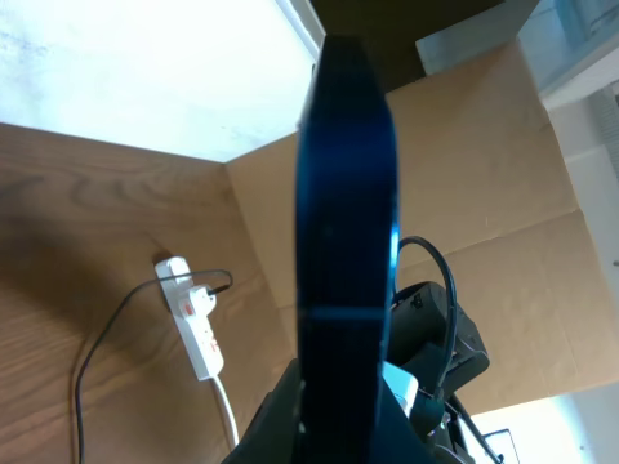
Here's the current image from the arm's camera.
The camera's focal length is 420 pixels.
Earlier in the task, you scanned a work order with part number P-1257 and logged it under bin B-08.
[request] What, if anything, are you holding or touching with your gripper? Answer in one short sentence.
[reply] A long, glossy dark-blue object is right in front of your camera, but it isn't clear whether your gripper is holding it.
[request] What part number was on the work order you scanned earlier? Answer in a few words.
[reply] Part number P-1257
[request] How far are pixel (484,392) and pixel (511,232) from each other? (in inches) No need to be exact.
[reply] 16 inches
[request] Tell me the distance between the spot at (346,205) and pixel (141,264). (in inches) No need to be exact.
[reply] 26 inches
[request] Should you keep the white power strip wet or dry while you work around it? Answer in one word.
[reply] Dry
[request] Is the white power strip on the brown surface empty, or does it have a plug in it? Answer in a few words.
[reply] It has a plug in it
